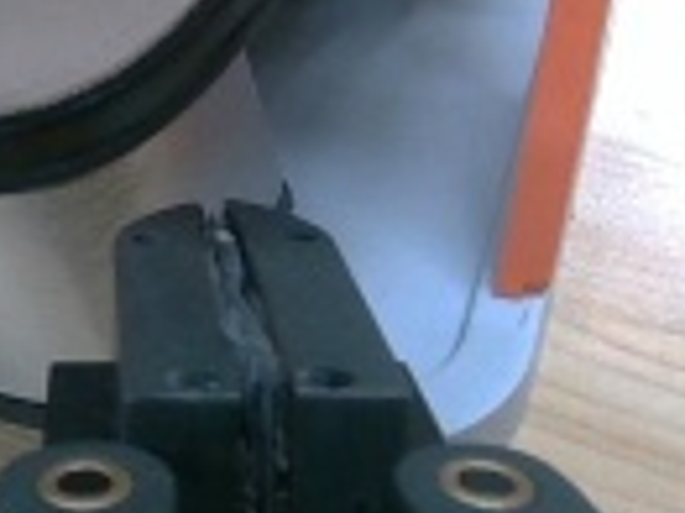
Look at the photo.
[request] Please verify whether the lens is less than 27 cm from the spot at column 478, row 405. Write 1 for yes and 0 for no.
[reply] 1
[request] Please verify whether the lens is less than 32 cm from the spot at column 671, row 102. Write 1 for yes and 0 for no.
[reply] 1
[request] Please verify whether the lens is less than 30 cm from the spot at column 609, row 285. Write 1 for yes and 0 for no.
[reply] 1
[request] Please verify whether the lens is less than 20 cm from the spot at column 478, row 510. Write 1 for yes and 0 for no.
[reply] 1
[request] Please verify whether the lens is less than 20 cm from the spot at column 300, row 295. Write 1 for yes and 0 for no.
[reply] 1
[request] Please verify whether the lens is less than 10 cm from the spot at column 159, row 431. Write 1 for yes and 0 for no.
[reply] 1
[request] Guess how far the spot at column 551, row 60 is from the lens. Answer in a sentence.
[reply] I'd say 15.9 cm.
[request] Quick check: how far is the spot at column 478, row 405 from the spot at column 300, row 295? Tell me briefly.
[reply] ~7.0 cm
